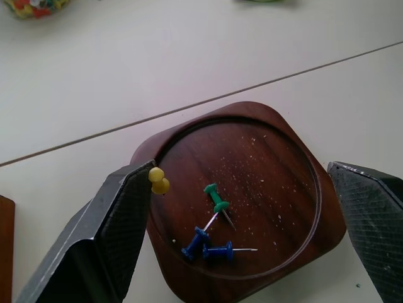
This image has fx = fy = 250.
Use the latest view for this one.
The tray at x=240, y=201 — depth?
Its depth is about 149 mm.
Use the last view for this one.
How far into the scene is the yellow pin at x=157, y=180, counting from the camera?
Depth: 96 mm.
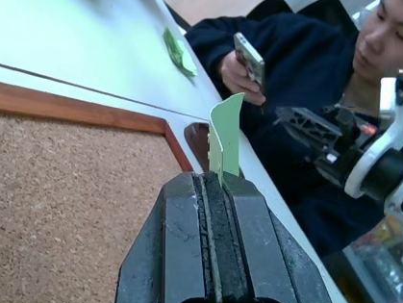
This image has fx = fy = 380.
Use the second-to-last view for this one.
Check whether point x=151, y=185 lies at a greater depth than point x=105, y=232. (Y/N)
Y
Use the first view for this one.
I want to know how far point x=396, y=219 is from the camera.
The depth is 64 mm.
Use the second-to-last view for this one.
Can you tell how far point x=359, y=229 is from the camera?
Estimated at 80 mm.
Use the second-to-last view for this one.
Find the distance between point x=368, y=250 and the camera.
About 75 mm.
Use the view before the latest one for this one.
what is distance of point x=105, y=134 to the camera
Maybe 175 mm.
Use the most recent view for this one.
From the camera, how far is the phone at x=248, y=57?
The depth is 700 mm.
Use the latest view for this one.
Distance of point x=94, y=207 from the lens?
That's 196 mm.
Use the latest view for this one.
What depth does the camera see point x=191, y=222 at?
Its depth is about 70 mm.
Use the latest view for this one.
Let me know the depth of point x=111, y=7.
437 mm.
